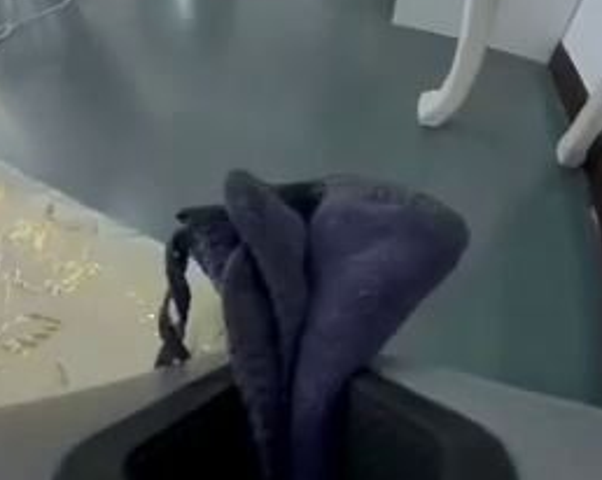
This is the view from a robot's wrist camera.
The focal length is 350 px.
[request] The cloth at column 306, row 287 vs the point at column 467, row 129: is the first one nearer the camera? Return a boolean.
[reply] true
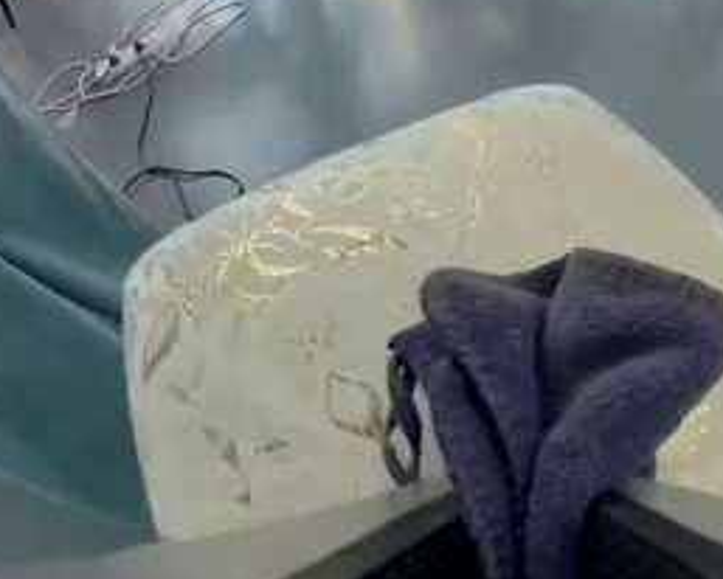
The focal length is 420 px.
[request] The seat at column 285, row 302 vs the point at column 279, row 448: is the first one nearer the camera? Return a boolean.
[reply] false
